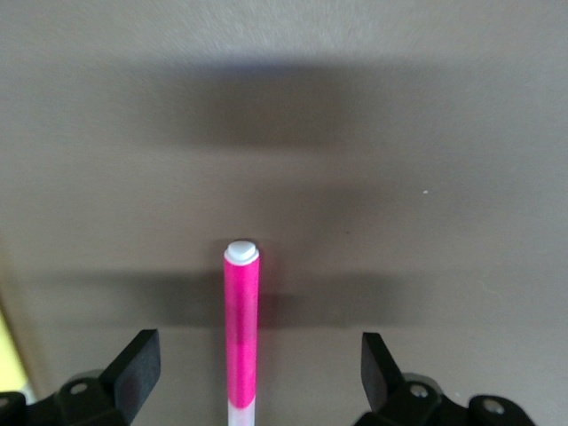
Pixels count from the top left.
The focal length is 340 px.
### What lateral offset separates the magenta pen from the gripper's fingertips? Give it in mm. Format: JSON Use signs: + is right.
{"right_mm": -12}

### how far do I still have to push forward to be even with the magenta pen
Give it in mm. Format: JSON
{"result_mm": 6}

